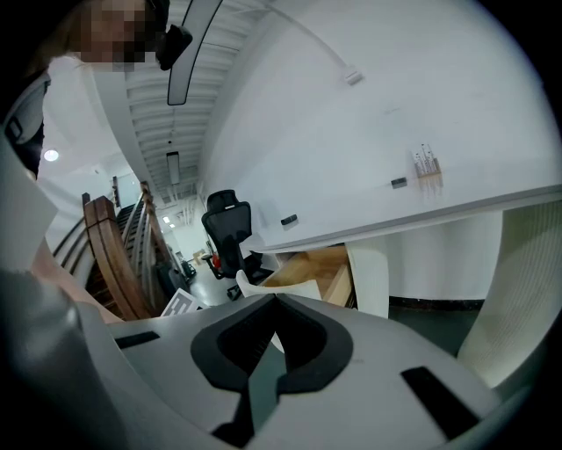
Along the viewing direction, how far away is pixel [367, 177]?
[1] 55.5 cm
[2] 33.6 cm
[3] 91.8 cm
1
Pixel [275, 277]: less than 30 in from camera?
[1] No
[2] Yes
2
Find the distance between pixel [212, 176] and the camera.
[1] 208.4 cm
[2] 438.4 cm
1
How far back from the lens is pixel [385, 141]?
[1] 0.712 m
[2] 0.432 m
2
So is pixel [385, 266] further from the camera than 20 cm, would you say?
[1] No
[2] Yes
2
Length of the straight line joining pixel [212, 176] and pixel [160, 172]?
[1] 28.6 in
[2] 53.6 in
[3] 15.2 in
2
